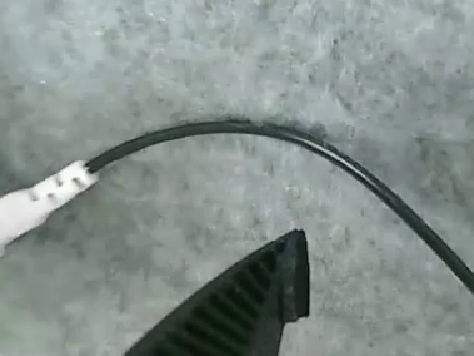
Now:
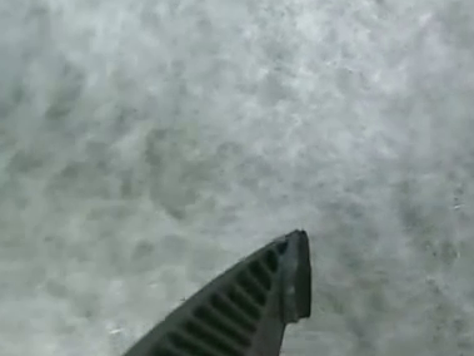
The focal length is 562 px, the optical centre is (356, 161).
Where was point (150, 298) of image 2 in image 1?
[316, 167]
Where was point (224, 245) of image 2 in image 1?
[379, 135]
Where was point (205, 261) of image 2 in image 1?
[363, 146]
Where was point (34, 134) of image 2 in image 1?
[244, 20]
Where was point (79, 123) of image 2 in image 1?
[280, 15]
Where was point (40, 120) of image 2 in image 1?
[250, 9]
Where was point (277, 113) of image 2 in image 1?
[443, 31]
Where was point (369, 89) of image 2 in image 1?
out of view
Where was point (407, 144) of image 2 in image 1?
out of view
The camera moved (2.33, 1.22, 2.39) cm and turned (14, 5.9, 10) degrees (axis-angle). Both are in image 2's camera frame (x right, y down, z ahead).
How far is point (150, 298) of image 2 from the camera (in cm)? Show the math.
Same point in image 1: (316, 167)
Lens distortion: small
Corrected for the turn = (316, 167) rotated by (-14, -5.9, -10) degrees = (269, 320)
Disparity in x = 269 - 150 = 119 px
Pixels from centre = 269 - 356 = -87 px
Depth = (focal length * move right - pixels from centre * move ahead) / disparity = (562 * 2.33 - (-87) * 2.39) / 119 = (1309.46 - (-207.93)) / 119 = 1517.39 / 119 = 12.8 cm
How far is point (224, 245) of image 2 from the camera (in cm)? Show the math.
Same point in image 1: (379, 135)
Lens distortion: small
Corrected for the turn = (379, 135) rotated by (-14, -5.9, -10) degrees = (328, 275)
Disparity in x = 328 - 224 = 104 px
Pixels from centre = 328 - 356 = -28 px
Depth = (focal length * move right - pixels from centre * move ahead) / disparity = (562 * 2.33 - (-28) * 2.39) / 104 = (1309.46 - (-66.92)) / 104 = 1376.38 / 104 = 13.2 cm
